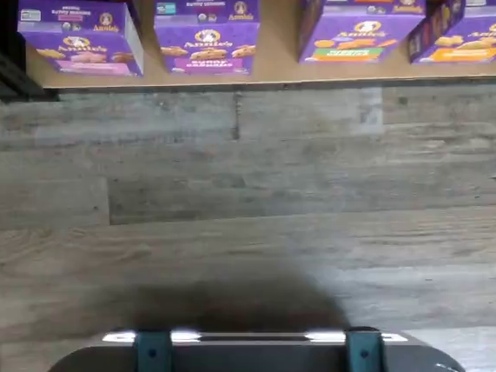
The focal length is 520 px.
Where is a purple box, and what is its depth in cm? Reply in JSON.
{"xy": [207, 33], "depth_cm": 70.7}
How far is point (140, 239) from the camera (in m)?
0.93
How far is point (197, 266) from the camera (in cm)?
92.8
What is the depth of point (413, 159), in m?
0.95
